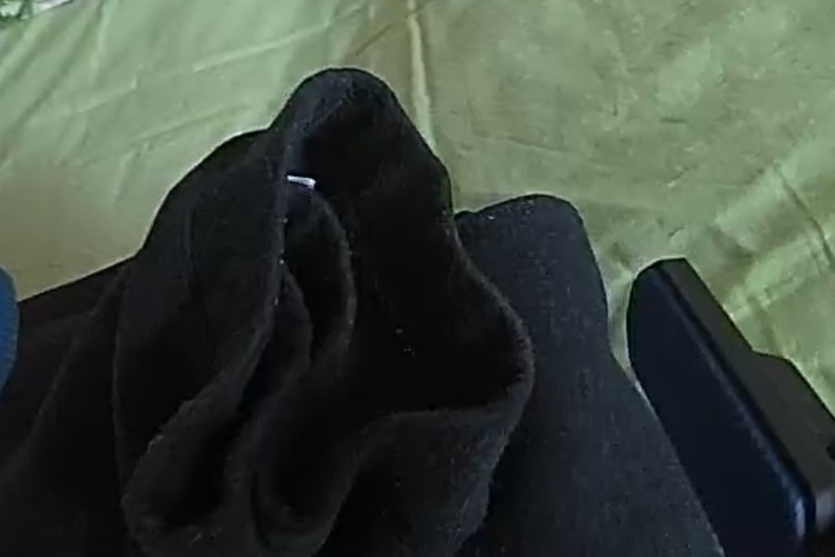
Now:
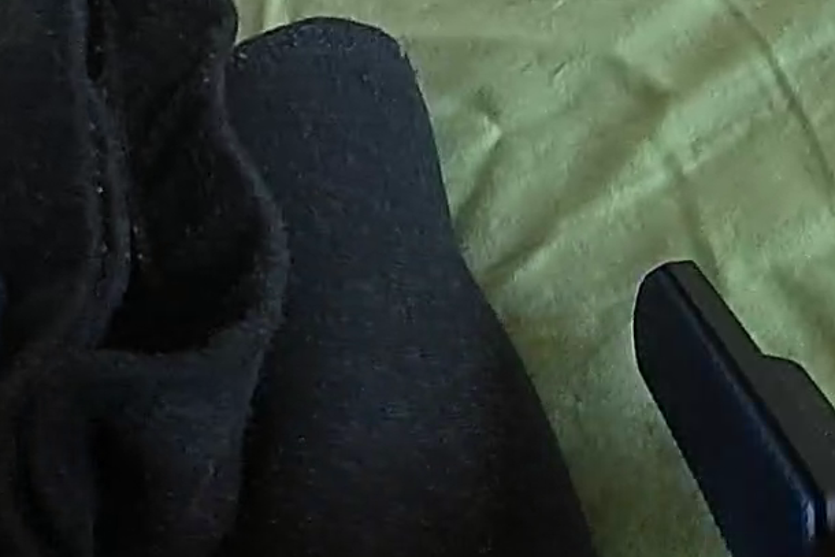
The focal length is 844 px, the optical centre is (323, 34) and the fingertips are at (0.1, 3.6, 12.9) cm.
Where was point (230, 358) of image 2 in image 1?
[494, 415]
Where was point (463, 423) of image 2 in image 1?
[641, 456]
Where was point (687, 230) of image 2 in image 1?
[766, 345]
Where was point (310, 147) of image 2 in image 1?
[544, 282]
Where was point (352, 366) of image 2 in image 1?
[581, 419]
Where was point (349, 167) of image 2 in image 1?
[568, 296]
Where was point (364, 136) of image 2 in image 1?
[573, 276]
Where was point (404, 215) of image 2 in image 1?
[599, 328]
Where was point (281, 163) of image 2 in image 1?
[526, 293]
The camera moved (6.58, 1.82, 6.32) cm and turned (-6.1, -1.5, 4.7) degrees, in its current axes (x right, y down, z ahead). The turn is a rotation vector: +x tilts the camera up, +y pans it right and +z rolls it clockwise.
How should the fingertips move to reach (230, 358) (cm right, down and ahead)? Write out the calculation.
Match in image 1: (494, 415)
Lens distortion: too large to triangulate
Estimated depth ≈ 10.4 cm
Right of the camera ≈ -1.2 cm
Down from the camera ≈ 4.2 cm
Offset = (right, down, depth) - fingertips = (-1.2, 4.2, 10.4) - (0.1, 3.6, 12.9) = (-1.3, 0.6, -2.5) cm
Between the fingers? maybe
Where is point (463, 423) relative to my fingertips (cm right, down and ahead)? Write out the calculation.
Match in image 1: (641, 456)
Lens distortion: too large to triangulate
Estimated depth ≈ 11.0 cm
Right of the camera ≈ 2.0 cm
Down from the camera ≈ 5.5 cm
Offset = (right, down, depth) - fingertips = (2.0, 5.5, 11.0) - (0.1, 3.6, 12.9) = (1.9, 1.9, -1.9) cm
Between the fingers? maybe
